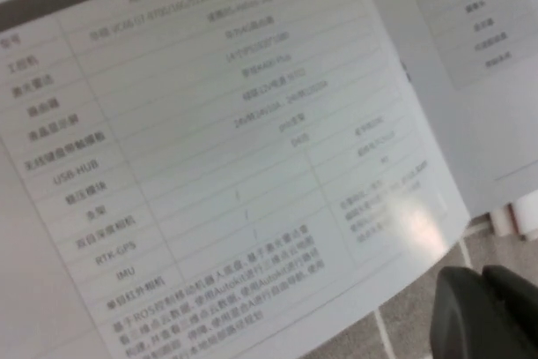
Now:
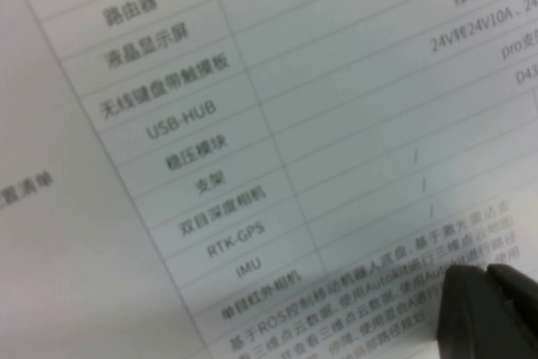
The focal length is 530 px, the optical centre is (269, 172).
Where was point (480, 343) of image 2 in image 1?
on the gripper
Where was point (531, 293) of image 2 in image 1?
on the gripper
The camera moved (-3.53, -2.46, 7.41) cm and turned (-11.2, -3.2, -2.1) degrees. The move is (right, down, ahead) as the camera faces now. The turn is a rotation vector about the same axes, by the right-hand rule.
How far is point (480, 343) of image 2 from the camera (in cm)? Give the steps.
Same point in image 1: it moves with the camera, so can't triangulate
Depth by eye ≈ 8.1 cm
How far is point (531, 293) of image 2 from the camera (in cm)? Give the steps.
Same point in image 1: it moves with the camera, so can't triangulate
Depth by eye ≈ 9.6 cm
